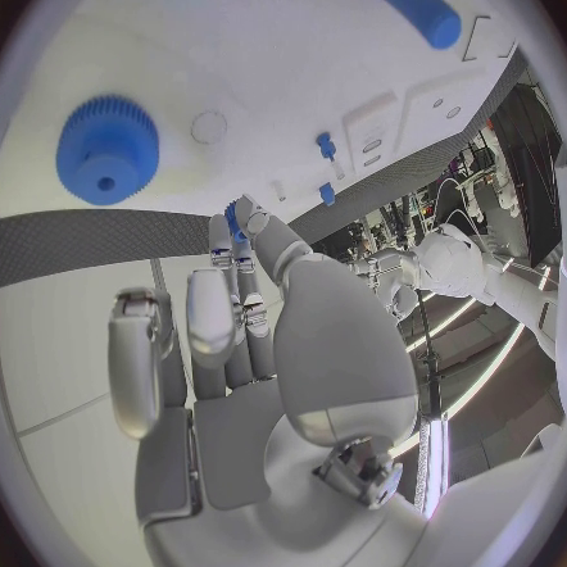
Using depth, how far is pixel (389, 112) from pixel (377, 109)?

I'd say 1.7 cm.

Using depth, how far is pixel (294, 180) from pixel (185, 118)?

I'd say 14.6 cm.

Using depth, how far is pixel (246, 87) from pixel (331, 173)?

I'd say 17.2 cm.

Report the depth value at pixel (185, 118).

Somewhere near 7.3 cm.

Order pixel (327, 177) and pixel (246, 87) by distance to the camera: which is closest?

Pixel (246, 87) is closer.

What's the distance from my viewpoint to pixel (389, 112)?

That's 11.4 cm.

